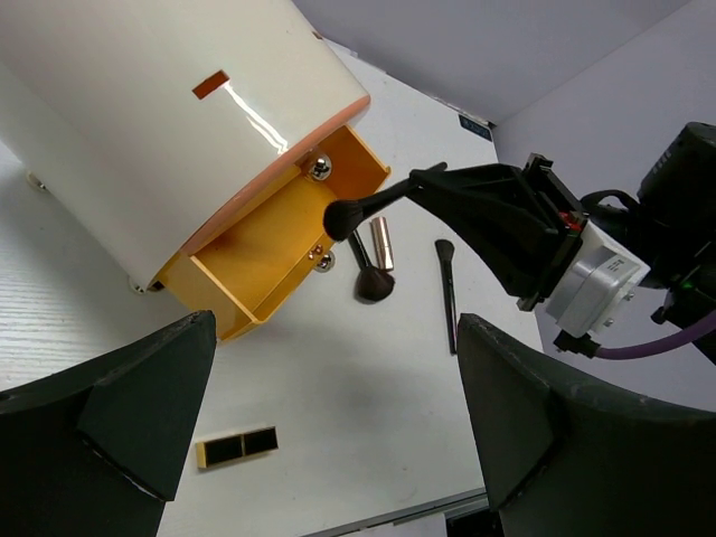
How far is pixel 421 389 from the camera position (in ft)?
1.984

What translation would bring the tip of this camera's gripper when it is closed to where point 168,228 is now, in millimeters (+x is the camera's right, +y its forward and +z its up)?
(-108, 123, 44)

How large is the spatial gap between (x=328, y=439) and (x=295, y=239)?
0.232 metres

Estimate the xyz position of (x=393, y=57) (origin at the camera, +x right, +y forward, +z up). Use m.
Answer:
(0.080, 0.804, 0.396)

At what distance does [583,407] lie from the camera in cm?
7.0

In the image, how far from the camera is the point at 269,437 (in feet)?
1.429

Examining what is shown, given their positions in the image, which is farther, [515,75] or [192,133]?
[515,75]

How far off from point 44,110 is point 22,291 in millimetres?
179

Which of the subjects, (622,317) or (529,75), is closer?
(622,317)

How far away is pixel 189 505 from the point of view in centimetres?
39.1

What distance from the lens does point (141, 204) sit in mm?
273

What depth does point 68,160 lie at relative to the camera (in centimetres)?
28.2

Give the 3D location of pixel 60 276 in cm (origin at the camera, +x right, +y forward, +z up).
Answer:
(-25.6, 38.6, -0.4)

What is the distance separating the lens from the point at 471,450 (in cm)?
62.7

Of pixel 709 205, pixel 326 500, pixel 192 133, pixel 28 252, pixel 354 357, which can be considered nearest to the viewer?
pixel 192 133

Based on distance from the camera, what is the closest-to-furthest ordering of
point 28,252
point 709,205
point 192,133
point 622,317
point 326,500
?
point 192,133 → point 709,205 → point 28,252 → point 326,500 → point 622,317

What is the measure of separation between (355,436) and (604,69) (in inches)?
32.96

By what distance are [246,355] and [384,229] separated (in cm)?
27.5

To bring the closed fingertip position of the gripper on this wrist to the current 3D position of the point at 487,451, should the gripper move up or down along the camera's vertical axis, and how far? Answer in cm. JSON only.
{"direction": "down", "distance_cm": 3.1}

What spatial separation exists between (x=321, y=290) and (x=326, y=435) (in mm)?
173

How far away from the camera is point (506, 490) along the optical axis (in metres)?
0.102

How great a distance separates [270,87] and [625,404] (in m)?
0.251

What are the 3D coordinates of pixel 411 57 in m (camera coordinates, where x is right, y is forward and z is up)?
(0.114, 0.808, 0.398)

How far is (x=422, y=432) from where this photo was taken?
1.909 ft

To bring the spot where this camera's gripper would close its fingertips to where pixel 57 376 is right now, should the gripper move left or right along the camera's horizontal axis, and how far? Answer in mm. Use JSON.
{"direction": "left", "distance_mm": 55}

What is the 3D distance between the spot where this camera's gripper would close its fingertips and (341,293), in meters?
0.424

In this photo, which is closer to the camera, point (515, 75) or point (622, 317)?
point (622, 317)
